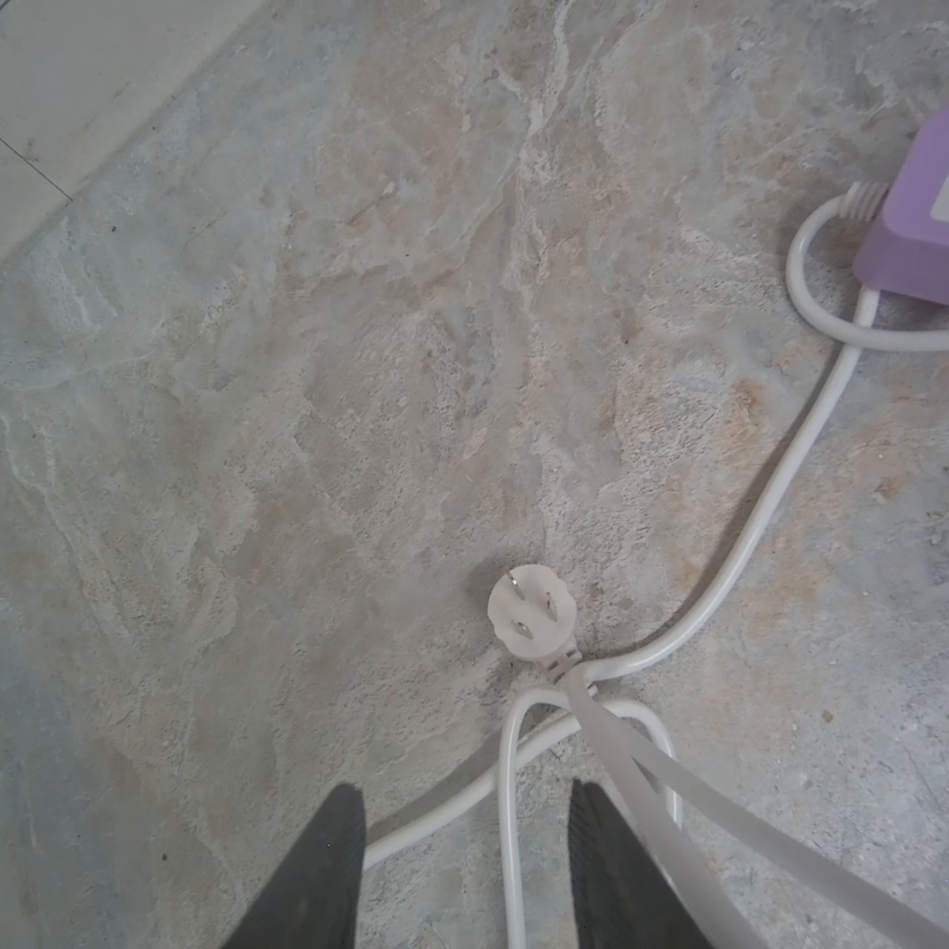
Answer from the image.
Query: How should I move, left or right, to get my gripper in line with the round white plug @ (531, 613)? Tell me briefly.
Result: Right, that's it.
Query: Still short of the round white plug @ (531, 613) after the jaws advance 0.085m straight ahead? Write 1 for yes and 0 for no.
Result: 1
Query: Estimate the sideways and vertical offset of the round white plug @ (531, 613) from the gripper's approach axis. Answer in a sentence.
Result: You'd move 0.026m right and 0.056m down.
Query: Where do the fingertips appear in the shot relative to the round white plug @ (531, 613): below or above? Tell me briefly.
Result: In the shot, the fingertips are below the round white plug @ (531, 613).
